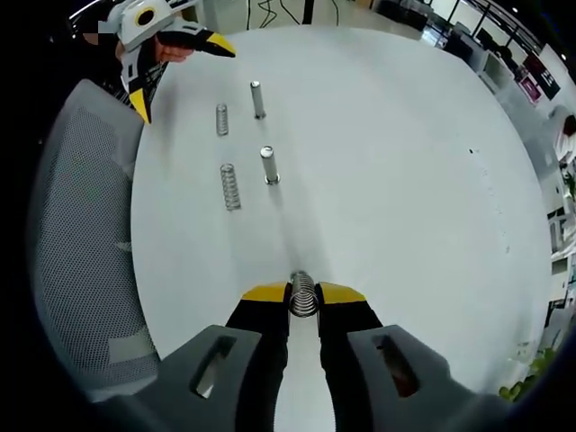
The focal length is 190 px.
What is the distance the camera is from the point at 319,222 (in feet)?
0.658

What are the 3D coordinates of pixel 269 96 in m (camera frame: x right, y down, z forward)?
(-0.042, -0.178, 0.265)

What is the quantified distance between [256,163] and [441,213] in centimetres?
26.1

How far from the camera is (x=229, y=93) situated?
0.268 metres

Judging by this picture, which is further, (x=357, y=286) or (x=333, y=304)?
(x=357, y=286)

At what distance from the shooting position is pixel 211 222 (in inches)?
7.65

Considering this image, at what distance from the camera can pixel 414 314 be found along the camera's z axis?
16.6 centimetres

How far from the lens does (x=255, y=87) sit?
18.9cm

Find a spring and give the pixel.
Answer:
(303, 293)

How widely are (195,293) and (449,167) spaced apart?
40.9 centimetres

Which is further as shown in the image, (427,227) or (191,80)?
(191,80)

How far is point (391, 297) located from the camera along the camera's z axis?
17.4 centimetres

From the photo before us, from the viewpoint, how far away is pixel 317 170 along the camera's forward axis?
22.2cm

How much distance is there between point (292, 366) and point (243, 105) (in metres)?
0.347

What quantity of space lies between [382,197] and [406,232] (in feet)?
0.171

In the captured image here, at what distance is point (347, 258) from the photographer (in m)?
0.188

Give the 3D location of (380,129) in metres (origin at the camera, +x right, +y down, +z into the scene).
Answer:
(0.130, -0.122, 0.256)

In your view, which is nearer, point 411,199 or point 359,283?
point 359,283
